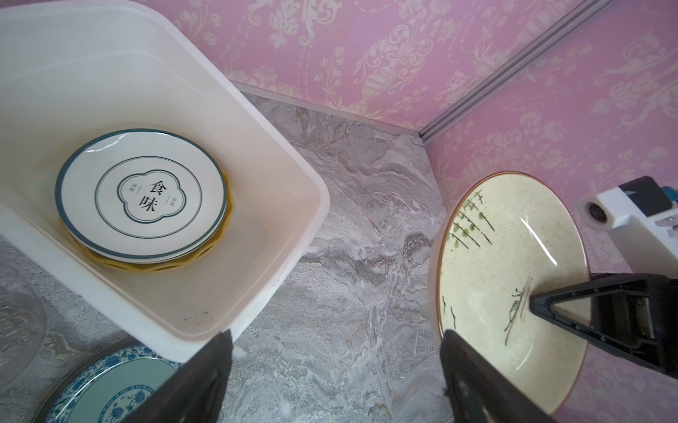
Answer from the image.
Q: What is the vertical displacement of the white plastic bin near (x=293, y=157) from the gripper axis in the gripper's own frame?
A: Should be 0.3 cm up.
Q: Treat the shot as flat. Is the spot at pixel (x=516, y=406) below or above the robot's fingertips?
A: The spot at pixel (x=516, y=406) appears below the robot's fingertips in the shot.
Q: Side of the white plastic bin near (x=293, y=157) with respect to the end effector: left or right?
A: Left, as far as I can tell.
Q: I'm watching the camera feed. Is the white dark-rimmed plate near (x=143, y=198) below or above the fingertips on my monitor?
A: In the image, the white dark-rimmed plate near (x=143, y=198) is above the fingertips.
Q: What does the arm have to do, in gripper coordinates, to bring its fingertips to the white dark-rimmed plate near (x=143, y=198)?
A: Move the gripper 25.7 cm to the left, 4.6 cm down and 23.5 cm forward.
